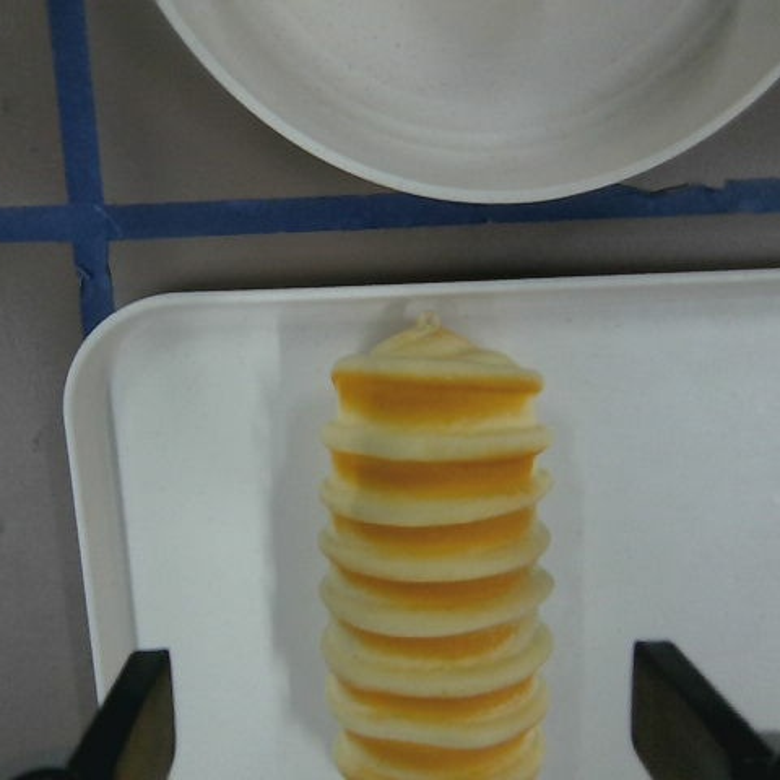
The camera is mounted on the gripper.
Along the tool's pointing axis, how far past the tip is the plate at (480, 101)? Looks like 0.060 m.
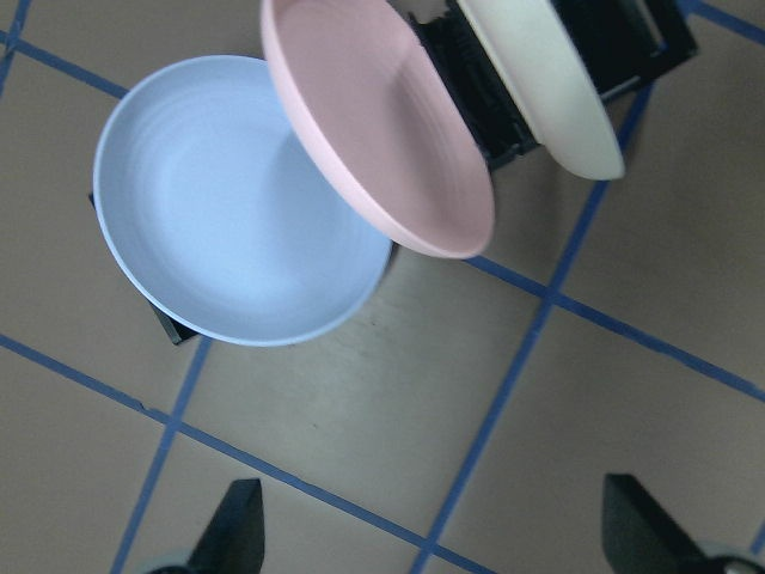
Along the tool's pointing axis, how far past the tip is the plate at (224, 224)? Looks like 0.268 m.
